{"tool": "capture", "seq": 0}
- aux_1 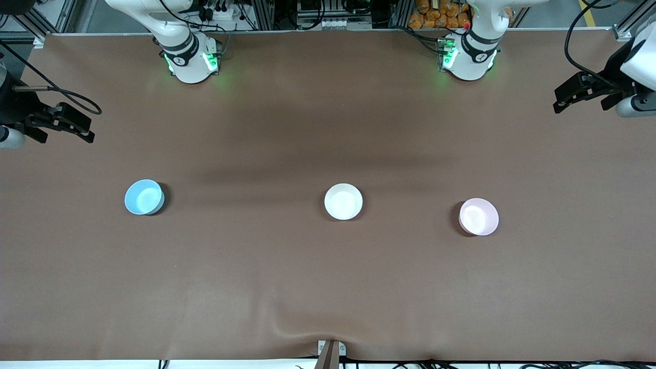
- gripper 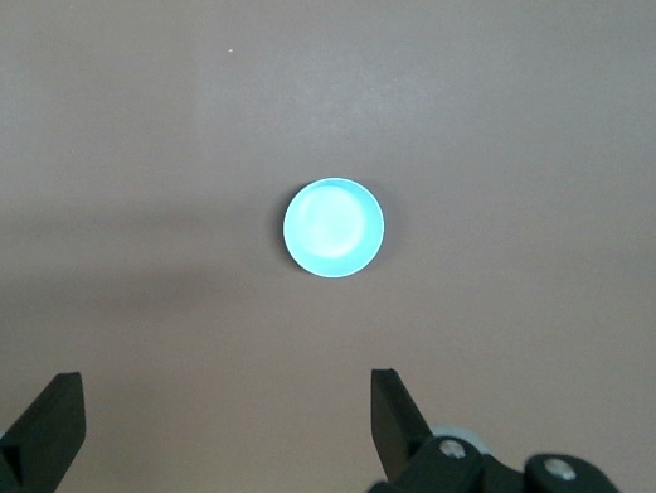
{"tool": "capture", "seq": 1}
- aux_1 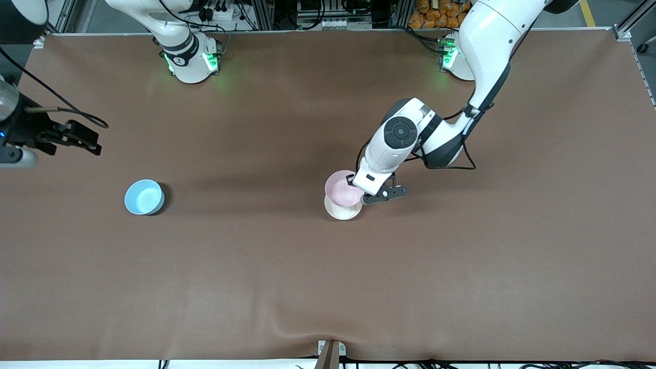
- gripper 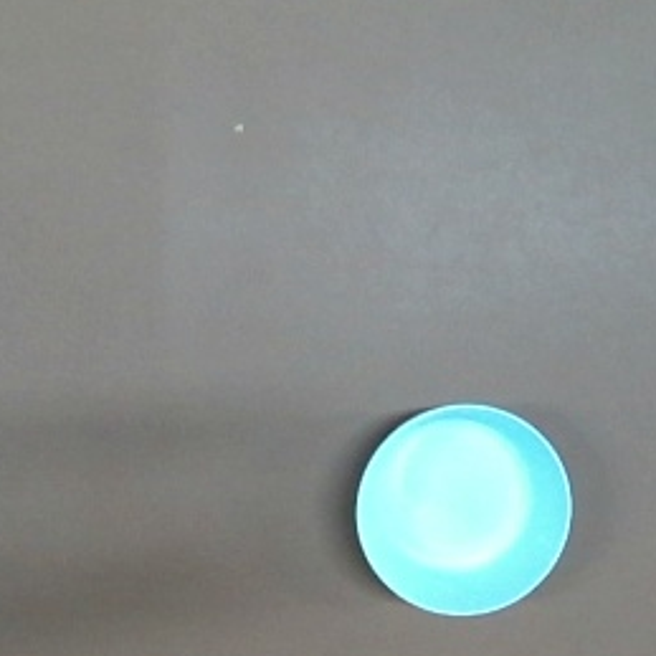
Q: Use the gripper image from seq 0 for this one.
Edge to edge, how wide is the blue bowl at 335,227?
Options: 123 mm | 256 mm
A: 123 mm
